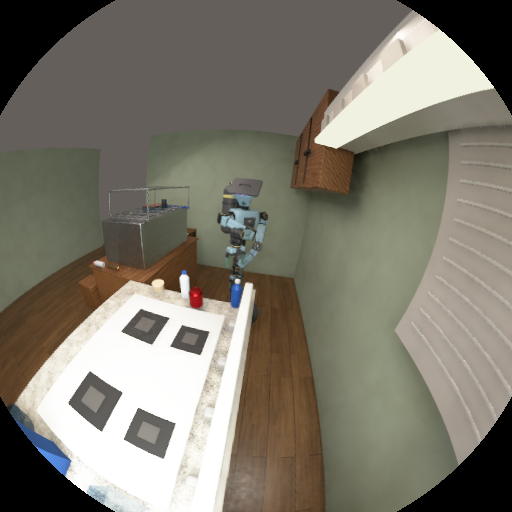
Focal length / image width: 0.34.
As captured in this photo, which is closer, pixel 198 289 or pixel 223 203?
pixel 198 289

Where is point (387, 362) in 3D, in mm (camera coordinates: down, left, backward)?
(586, -724, -650)

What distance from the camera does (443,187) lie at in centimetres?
42.0

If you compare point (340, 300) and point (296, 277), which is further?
point (296, 277)

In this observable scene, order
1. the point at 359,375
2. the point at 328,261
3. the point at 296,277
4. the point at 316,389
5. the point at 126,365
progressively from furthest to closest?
the point at 296,277 > the point at 328,261 > the point at 316,389 > the point at 359,375 > the point at 126,365

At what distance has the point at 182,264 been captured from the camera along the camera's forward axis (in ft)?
7.677

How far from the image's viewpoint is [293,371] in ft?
5.360

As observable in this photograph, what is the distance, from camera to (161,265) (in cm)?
177.0

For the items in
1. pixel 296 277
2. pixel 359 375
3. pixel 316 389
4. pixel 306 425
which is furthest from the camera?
pixel 296 277

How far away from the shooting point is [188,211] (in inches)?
131.90

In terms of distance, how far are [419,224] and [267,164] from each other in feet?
9.280

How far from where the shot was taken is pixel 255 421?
1.066m

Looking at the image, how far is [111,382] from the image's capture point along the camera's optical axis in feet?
1.531

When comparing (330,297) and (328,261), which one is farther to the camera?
(328,261)

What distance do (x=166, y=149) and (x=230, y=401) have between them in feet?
13.256

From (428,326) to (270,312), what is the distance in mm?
2319

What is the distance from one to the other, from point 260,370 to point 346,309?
1.111 metres

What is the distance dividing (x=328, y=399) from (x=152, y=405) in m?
1.400

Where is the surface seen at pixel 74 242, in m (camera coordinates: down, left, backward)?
(-0.344, 4.631, -2.763)

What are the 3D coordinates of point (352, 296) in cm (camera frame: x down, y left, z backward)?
(32.5, -77.5, -124.2)

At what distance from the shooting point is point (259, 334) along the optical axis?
214.2cm

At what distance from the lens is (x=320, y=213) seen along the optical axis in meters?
2.387

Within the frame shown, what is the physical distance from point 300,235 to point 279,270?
0.864 m
